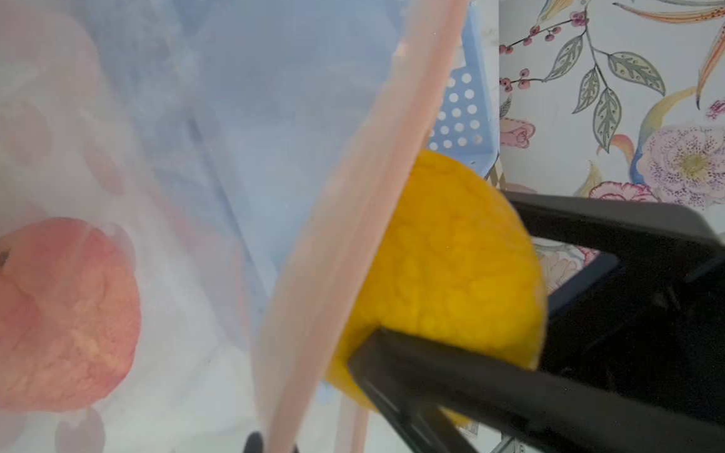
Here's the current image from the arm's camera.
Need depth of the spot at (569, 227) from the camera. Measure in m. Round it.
0.13 m

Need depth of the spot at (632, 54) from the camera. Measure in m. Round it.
0.72 m

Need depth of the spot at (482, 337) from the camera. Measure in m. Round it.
0.09 m

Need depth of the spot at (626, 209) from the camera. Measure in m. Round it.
0.13 m

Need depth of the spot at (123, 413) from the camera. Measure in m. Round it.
0.21 m

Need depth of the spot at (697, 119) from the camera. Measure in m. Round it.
0.69 m

